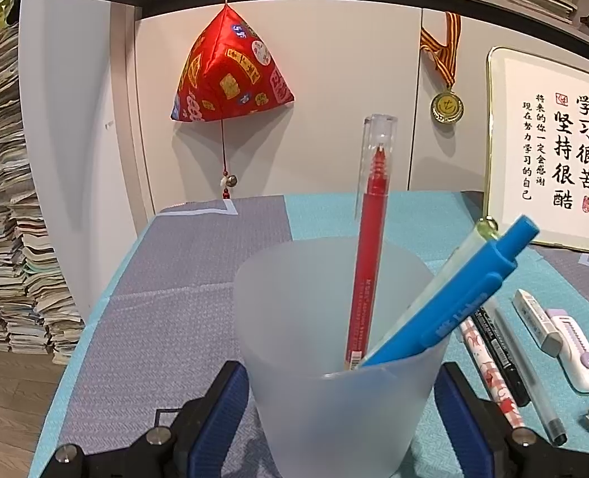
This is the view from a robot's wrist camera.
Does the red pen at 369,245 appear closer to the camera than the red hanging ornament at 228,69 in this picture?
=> yes
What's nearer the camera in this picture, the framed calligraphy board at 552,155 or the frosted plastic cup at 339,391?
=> the frosted plastic cup
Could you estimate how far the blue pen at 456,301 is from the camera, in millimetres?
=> 76 mm
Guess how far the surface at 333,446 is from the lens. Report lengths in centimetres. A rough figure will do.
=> 10 cm
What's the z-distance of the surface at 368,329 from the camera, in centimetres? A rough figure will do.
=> 13 cm
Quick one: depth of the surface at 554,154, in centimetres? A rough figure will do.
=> 30 cm
